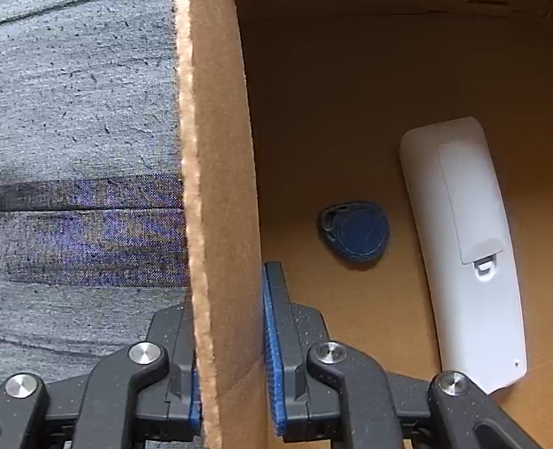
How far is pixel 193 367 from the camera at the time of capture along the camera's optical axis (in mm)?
80

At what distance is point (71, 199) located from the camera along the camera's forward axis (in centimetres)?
18.2

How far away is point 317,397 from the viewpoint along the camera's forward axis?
0.077 meters

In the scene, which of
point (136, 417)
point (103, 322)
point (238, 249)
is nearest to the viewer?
point (136, 417)

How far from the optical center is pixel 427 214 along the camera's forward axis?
0.563 feet

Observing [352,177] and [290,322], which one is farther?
[352,177]

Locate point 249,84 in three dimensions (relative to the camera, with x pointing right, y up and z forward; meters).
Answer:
(-0.012, 0.066, 0.183)

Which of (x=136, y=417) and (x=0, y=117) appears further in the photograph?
(x=0, y=117)

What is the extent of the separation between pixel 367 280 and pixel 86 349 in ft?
0.454

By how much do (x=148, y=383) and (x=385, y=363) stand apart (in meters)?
0.133

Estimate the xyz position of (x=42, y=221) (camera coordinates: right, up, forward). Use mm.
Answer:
(-117, -2, 180)

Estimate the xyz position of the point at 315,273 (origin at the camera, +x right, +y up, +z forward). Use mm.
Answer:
(18, -22, 181)

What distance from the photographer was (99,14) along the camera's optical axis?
0.617 feet

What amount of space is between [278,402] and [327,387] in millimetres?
10

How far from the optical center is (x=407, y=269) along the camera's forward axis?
18.3 cm

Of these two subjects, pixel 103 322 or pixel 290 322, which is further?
pixel 103 322

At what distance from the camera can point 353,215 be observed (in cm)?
18.1

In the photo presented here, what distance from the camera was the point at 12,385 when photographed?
2.51 inches

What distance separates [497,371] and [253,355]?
0.456 feet

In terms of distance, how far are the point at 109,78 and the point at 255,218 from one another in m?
0.132

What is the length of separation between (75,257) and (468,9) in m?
0.251

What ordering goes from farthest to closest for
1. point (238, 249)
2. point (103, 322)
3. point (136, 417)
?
point (103, 322) → point (238, 249) → point (136, 417)

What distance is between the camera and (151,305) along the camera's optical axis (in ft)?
0.590
